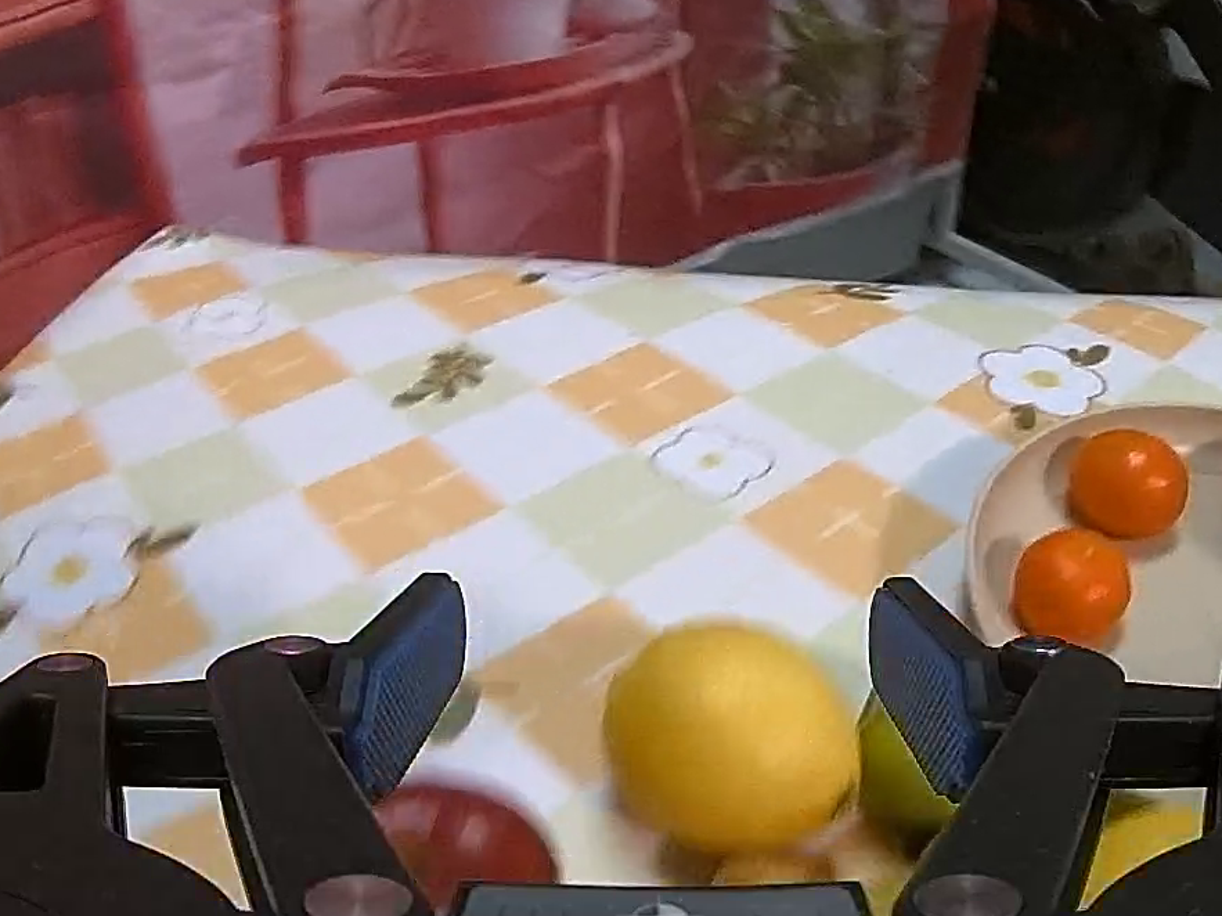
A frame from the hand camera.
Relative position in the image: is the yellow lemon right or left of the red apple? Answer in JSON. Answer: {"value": "right"}
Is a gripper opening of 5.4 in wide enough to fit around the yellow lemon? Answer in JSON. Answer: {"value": true}
